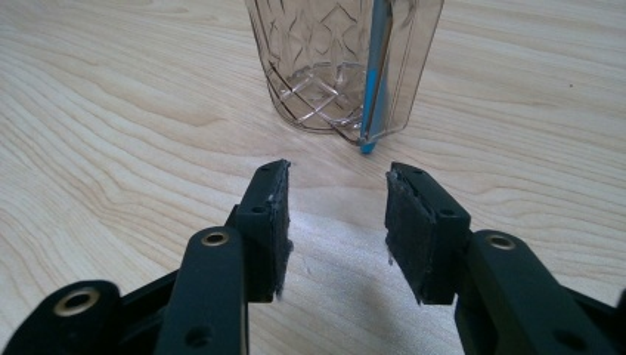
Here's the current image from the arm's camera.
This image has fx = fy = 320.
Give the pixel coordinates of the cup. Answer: column 325, row 59
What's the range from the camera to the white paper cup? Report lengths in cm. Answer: The camera can't see the white paper cup from here.
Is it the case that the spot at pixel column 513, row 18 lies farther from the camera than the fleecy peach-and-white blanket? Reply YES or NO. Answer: I'd need a view that shows the fleecy peach-and-white blanket, and this one doesn't.
